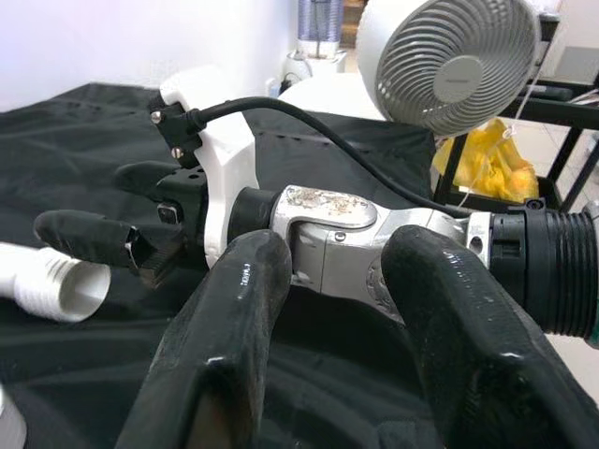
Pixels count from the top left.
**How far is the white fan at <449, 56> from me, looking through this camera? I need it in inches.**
approx. 20.2 inches

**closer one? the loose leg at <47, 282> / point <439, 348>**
point <439, 348>

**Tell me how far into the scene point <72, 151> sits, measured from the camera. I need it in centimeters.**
approx. 43.6 centimeters

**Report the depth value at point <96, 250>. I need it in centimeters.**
approx. 20.3 centimeters

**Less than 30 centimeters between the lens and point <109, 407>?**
yes

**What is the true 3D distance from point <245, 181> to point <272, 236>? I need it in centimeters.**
approx. 12.2 centimeters

